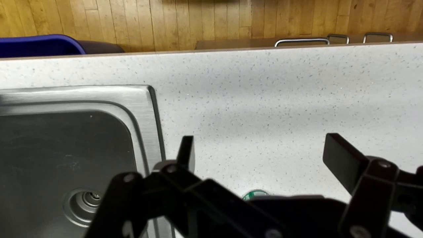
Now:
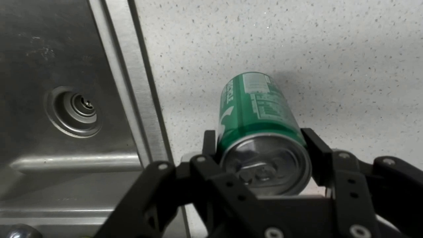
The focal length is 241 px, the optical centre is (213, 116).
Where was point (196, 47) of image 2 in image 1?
hidden
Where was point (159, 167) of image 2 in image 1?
on the gripper
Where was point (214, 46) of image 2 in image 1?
hidden
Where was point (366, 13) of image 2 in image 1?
[304, 174]
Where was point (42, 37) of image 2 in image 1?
[73, 155]
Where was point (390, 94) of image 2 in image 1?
hidden
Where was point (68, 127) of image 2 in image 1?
[79, 218]
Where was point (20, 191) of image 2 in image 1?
out of view
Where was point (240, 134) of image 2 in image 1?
out of view
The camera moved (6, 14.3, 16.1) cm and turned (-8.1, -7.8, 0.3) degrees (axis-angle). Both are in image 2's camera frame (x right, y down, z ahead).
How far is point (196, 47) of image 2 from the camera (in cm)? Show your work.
In image 1: hidden, so can't triangulate
Depth ≈ 26.9 cm
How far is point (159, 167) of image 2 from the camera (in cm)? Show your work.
In image 1: it moves with the camera, so can't triangulate
Depth ≈ 11.6 cm
